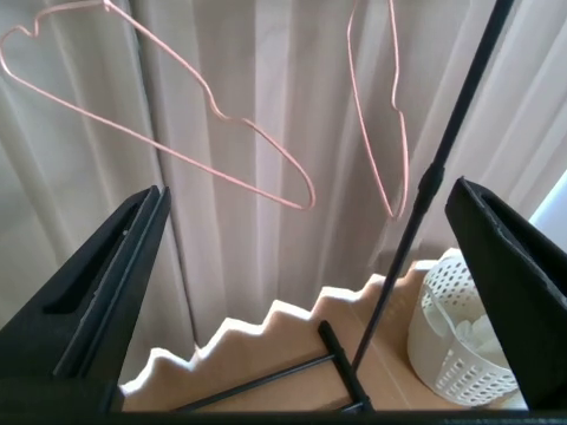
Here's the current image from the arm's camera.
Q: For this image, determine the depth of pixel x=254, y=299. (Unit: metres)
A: 1.188 metres
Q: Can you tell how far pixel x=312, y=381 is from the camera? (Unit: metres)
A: 1.215 metres
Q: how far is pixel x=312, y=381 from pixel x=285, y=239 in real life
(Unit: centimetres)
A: 47.7 centimetres
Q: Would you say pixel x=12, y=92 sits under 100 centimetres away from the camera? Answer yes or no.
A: yes
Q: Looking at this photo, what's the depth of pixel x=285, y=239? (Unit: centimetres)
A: 112.0 centimetres
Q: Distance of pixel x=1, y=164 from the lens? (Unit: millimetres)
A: 643 millimetres
